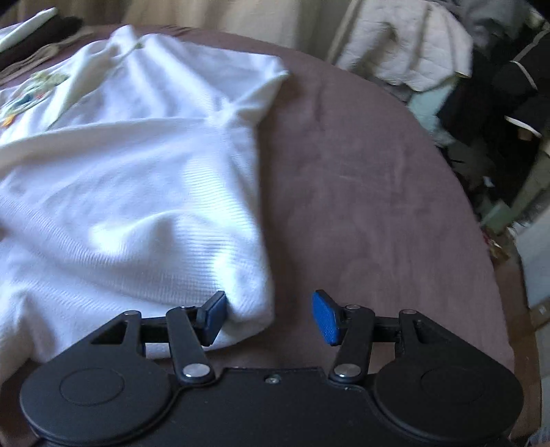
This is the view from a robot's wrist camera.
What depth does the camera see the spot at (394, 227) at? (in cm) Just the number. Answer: 24.1
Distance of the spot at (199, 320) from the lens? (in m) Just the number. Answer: 0.093
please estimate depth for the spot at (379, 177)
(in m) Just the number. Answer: 0.283
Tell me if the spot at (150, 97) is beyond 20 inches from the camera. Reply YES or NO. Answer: NO.
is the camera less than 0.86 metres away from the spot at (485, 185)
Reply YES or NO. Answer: NO.
